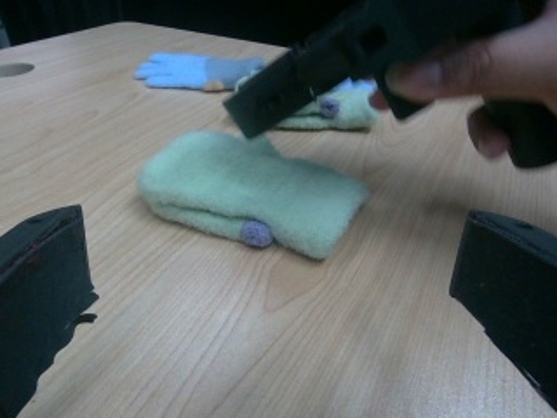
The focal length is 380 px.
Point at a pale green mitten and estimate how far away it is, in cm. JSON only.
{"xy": [220, 185], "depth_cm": 19.0}
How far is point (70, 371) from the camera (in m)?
0.133
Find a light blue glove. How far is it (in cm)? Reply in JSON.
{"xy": [206, 74], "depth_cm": 36.1}
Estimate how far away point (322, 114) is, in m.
0.288
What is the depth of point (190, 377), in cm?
13.2
